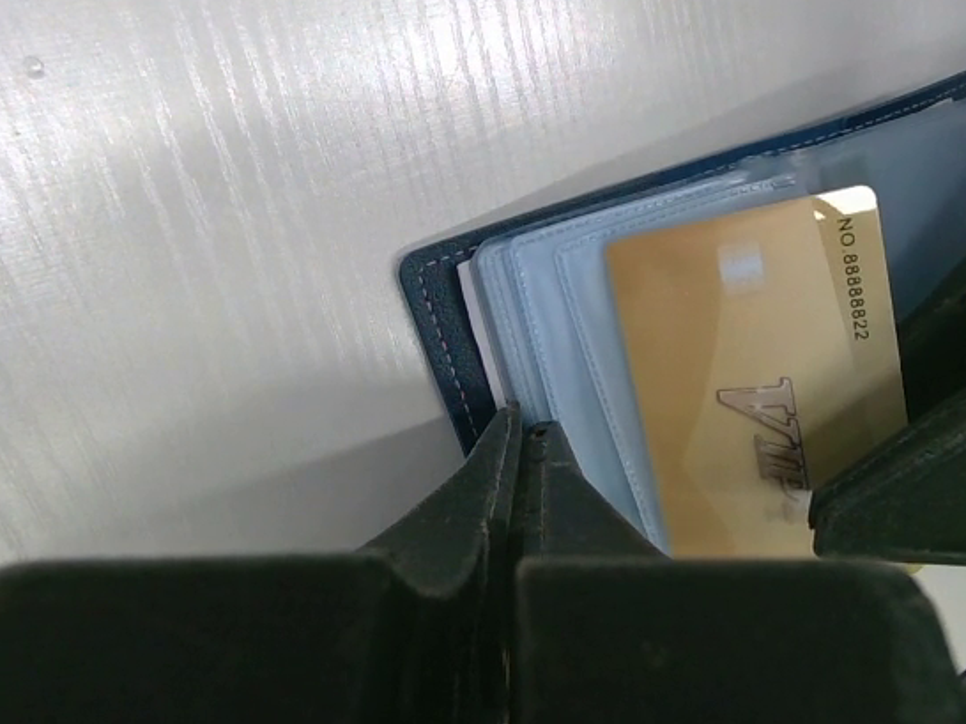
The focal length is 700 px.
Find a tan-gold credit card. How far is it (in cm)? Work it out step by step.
Pixel: (759, 323)
Opposite edges: (641, 411), (897, 356)
Size in pixels = √((897 - 641)² + (411 - 356)²) = 262 px
Actual size ≈ 5.2 cm
Depth = focal length × actual size / size in pixels = 700 × 5.2 / 262 = 13.9 cm
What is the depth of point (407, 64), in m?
0.131
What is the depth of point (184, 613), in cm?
3.2
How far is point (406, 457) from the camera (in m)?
0.145
